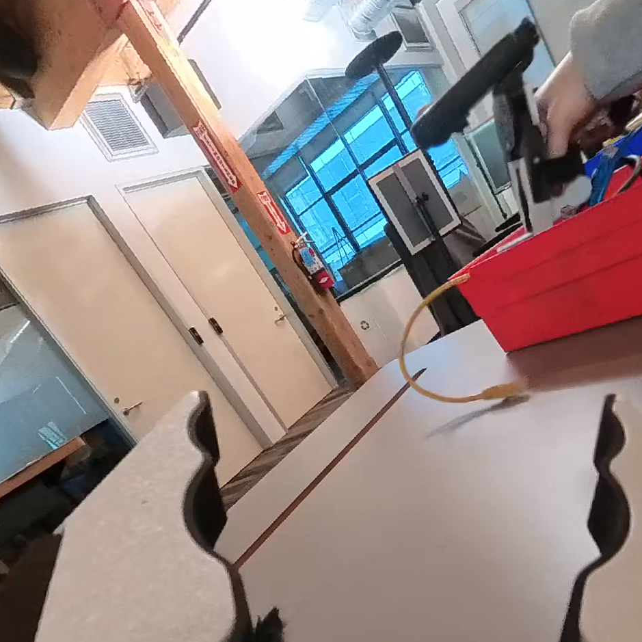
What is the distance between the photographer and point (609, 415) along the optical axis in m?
0.107

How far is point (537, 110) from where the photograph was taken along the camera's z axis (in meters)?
0.512

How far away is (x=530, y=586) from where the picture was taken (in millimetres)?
214

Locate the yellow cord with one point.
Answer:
(500, 392)

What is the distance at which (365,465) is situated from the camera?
1.698 ft

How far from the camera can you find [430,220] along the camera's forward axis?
2.150 meters

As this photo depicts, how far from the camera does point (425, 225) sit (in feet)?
7.115

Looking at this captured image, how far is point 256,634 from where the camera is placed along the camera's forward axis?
325 mm
